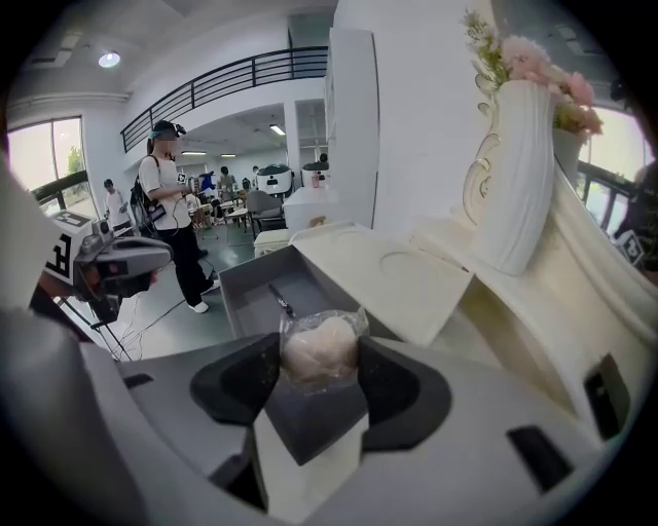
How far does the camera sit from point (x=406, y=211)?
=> 1.8 ft.
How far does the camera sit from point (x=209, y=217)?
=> 9.9 ft.
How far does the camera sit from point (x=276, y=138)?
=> 9.9 ft.
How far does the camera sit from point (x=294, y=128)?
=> 7.4 ft.
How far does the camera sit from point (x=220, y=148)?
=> 9.8 ft.
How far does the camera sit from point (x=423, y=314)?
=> 0.4 ft.
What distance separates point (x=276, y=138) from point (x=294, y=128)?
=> 3.8 ft.
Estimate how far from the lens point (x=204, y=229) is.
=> 9.8 ft.
